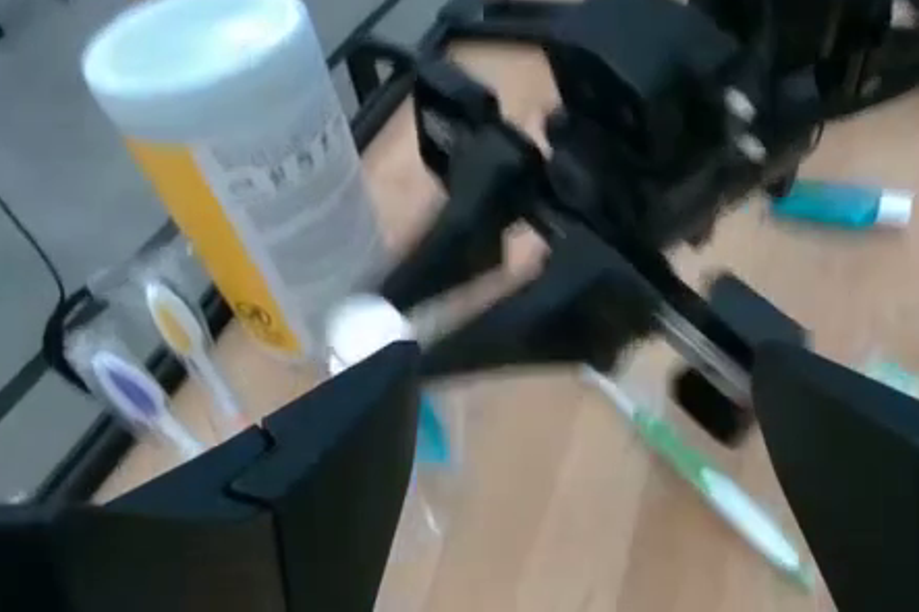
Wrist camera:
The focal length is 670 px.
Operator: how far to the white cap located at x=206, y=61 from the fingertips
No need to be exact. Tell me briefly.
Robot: About 26cm from the white cap located at x=206, y=61.
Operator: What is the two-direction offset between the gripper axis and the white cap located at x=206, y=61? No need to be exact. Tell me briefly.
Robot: Shift 15cm to the left and 3cm up.
